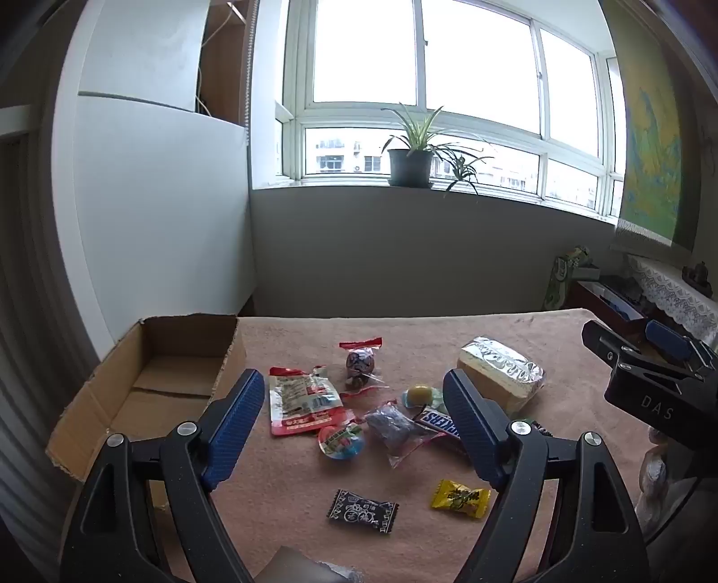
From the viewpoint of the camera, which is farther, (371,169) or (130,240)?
(371,169)

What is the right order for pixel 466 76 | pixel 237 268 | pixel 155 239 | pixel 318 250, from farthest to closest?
pixel 466 76, pixel 318 250, pixel 237 268, pixel 155 239

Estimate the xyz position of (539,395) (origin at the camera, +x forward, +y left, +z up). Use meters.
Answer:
(0.279, -0.238, -0.125)

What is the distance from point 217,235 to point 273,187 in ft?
0.93

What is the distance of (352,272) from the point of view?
88.5 cm

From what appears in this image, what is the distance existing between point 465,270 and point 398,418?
2.526ft

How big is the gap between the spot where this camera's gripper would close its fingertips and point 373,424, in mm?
132

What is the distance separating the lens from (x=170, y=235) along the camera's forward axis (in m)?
0.39

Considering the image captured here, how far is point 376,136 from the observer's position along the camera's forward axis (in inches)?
54.10

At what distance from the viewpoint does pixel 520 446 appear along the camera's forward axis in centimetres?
6.3

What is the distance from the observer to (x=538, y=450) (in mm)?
59

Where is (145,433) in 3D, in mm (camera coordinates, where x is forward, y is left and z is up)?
(206, 224, -146)

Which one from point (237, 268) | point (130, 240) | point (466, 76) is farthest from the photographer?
point (466, 76)

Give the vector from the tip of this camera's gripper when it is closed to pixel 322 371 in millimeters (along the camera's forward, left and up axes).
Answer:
(193, 38, -54)

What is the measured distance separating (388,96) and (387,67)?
20.2 centimetres

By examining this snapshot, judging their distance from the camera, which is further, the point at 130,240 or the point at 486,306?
the point at 486,306

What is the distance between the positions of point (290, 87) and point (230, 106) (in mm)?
807

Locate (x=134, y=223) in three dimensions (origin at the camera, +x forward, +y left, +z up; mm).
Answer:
(294, 315, 107)

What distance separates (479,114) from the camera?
1298mm

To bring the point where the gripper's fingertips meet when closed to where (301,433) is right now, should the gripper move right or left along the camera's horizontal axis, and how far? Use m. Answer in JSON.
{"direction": "left", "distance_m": 0.052}

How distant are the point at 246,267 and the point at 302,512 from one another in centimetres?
73.4

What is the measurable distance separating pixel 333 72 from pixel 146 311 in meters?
1.57

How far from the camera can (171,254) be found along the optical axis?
1.321 ft

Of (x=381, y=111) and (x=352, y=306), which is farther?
(x=381, y=111)

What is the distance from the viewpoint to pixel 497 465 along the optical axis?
0.06m

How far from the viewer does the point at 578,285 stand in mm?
752

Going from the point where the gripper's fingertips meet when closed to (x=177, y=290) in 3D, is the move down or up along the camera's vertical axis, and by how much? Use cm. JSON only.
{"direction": "up", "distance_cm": 4.9}
